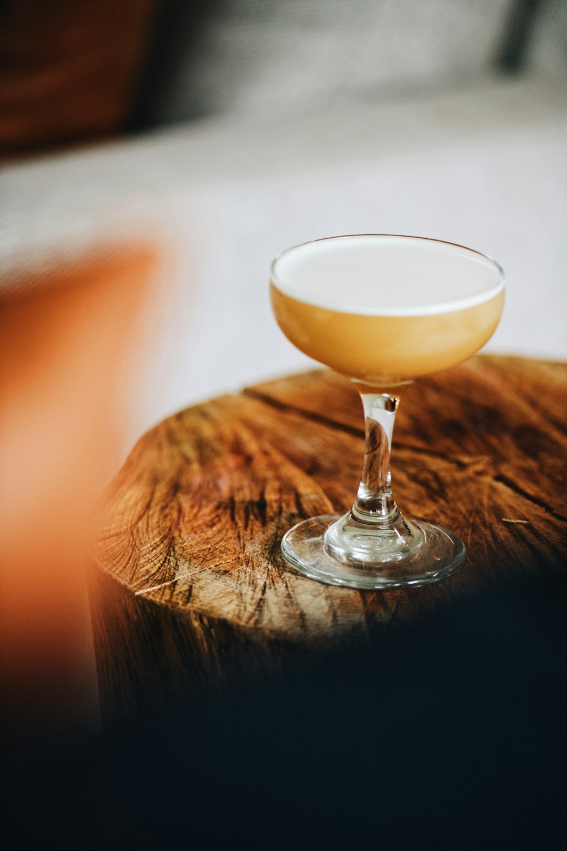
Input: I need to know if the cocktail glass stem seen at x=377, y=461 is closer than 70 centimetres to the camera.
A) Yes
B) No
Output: A
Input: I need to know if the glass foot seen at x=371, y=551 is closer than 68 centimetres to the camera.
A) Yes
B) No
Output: A
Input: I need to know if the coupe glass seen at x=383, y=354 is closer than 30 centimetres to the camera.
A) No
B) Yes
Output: A
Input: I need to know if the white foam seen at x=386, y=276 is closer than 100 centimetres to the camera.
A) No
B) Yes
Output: B
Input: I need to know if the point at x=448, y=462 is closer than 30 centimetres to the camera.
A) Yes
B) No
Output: B
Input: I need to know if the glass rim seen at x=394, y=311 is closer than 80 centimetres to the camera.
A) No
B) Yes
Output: B
